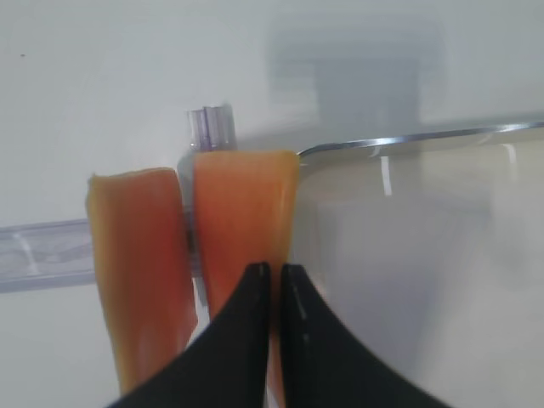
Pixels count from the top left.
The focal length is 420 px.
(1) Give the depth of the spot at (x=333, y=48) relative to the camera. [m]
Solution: 0.205
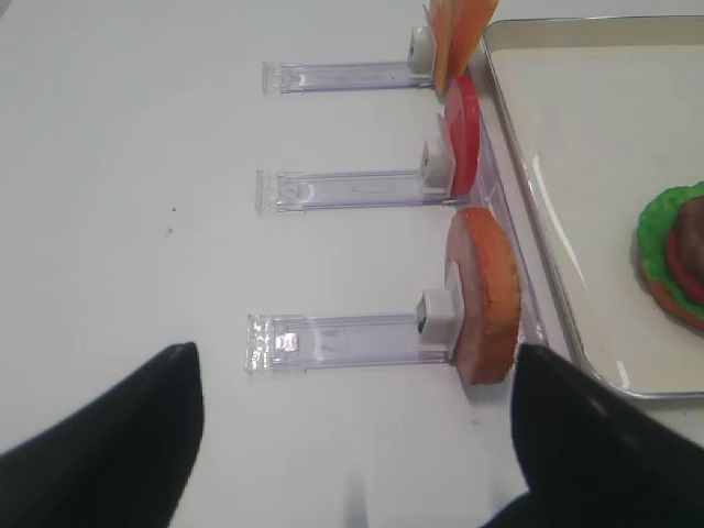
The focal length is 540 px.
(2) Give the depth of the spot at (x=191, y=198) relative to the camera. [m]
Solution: 0.412
